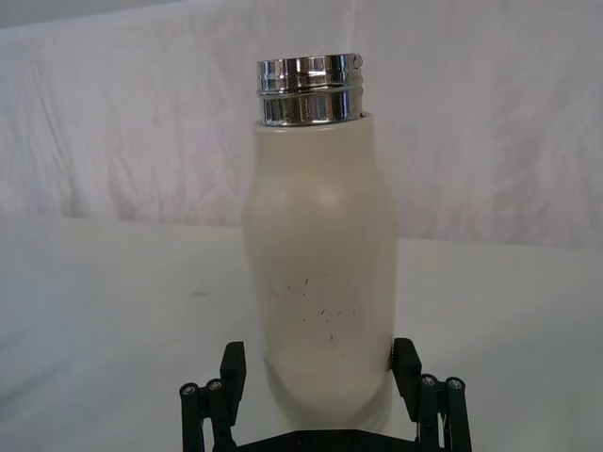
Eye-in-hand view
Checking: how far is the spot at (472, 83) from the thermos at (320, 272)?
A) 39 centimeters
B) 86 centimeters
A)
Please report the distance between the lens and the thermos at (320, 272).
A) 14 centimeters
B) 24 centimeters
A)
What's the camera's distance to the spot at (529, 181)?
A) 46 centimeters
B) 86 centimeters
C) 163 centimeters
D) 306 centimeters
A)
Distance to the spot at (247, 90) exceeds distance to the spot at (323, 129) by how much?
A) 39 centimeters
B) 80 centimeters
A)
